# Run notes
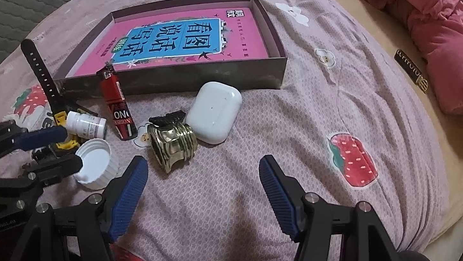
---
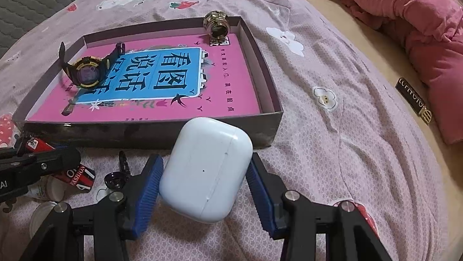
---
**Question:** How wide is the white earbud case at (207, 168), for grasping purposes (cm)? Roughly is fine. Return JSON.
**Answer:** {"estimate_cm": 4}

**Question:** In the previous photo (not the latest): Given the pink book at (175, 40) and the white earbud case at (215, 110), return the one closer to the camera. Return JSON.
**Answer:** {"estimate": "white earbud case"}

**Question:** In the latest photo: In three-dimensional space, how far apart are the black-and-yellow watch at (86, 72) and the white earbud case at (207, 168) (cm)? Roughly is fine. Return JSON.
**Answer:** {"estimate_cm": 20}

